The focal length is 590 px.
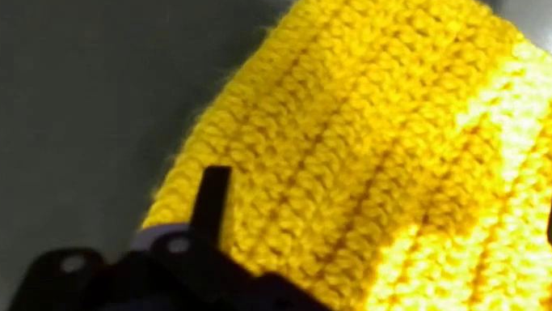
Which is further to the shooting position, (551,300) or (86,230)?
(86,230)

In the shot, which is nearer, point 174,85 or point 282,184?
point 282,184

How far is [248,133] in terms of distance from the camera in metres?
0.197

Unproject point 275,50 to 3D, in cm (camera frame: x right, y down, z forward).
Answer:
(0.0, -3.8, 21.2)

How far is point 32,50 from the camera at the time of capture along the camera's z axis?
0.229 metres

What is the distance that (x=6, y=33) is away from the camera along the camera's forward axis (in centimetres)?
22.8

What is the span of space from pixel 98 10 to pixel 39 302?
15.8 cm

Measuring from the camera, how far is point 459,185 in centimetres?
20.8

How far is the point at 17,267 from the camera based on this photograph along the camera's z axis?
22.9 centimetres

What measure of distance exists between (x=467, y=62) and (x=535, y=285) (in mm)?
81

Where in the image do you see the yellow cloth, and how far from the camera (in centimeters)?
(334, 104), 20.8 centimeters

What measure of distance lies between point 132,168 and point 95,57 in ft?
0.151

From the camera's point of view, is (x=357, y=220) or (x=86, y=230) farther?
(x=86, y=230)

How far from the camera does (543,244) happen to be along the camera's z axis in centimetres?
20.0

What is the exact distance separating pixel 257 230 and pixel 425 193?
0.199 ft

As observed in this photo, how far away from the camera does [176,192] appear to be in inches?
7.63

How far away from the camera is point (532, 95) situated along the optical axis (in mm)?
218

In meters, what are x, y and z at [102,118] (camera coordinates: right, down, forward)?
(-0.067, -0.014, 0.231)
